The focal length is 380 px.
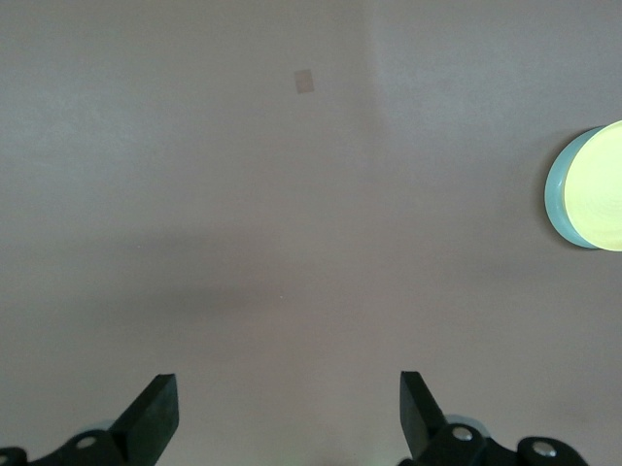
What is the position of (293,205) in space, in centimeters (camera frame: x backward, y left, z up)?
(-55.6, 3.0, 4.7)

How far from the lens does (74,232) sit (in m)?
0.563

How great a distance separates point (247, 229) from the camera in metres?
0.563

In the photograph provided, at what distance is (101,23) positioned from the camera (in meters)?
0.505

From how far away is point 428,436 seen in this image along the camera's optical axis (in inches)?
4.47

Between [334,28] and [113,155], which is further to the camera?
[113,155]

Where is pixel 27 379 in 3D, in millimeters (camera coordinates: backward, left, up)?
(-612, 469, -233)

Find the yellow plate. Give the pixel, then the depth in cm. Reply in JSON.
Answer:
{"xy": [594, 184], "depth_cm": 52.2}

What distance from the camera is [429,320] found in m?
0.595

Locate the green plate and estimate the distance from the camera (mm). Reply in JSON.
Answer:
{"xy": [554, 199], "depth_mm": 544}

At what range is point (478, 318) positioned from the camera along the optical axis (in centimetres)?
59.5

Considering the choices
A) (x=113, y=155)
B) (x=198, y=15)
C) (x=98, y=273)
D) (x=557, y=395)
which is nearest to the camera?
(x=198, y=15)

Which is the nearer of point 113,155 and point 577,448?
point 113,155

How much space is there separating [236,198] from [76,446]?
1.536 feet

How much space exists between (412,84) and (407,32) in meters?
0.069

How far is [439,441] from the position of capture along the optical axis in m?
0.102

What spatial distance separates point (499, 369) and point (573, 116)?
403mm

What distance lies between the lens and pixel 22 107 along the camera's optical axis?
0.525m

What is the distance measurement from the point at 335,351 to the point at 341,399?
0.088 m
